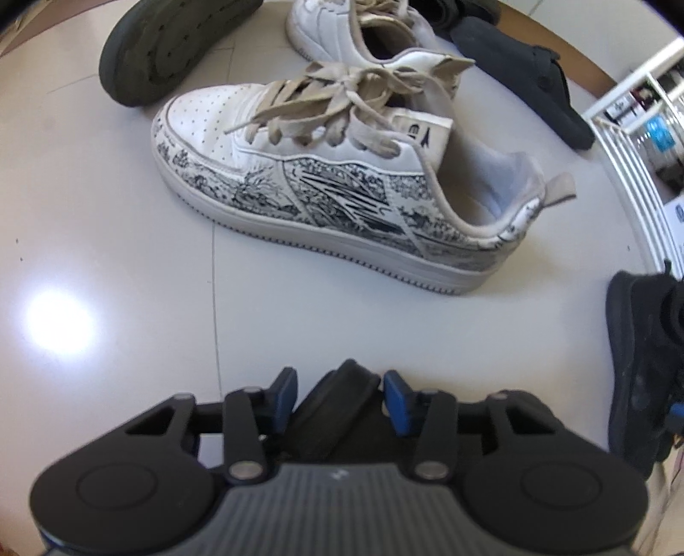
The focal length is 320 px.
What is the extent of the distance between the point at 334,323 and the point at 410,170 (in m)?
0.119

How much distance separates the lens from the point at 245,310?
212 mm

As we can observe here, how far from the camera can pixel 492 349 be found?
0.245 meters

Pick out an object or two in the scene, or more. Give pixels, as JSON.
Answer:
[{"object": "upturned grey-green sole", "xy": [163, 47]}]

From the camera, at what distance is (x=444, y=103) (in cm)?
16.5

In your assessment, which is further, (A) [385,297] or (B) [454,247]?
(A) [385,297]

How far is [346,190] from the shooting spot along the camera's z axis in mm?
171

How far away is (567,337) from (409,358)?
198 millimetres

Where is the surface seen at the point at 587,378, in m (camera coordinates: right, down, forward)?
(0.285, 0.089, 0.267)

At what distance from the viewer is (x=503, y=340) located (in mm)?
250

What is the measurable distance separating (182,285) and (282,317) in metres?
0.077

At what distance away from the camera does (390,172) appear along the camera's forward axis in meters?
0.152

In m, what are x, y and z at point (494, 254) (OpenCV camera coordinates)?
(0.097, -0.029, 0.176)

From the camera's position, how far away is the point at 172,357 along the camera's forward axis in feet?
0.637

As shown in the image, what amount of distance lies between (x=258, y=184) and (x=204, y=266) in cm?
7.3

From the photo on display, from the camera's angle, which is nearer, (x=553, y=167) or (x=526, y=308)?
(x=526, y=308)

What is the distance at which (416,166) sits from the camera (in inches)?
5.70

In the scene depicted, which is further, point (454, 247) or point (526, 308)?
point (526, 308)
